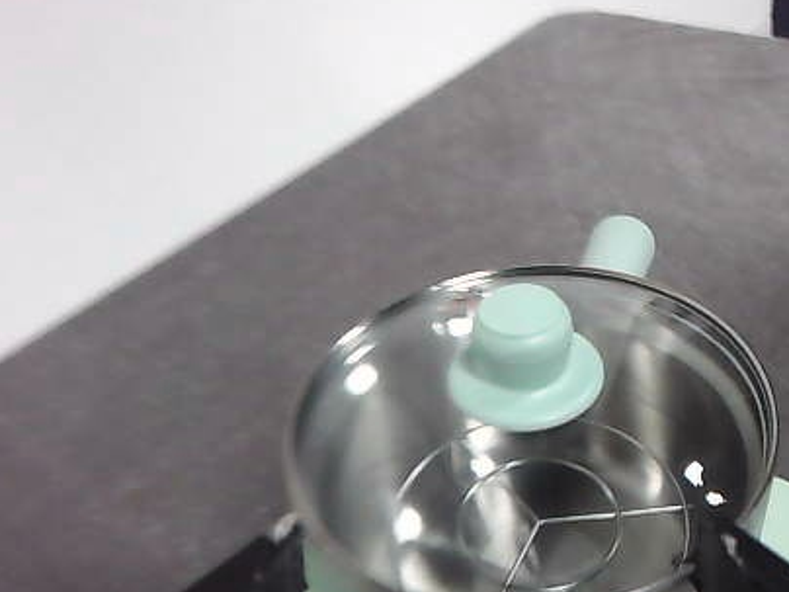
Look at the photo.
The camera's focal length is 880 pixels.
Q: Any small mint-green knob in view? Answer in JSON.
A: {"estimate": true}
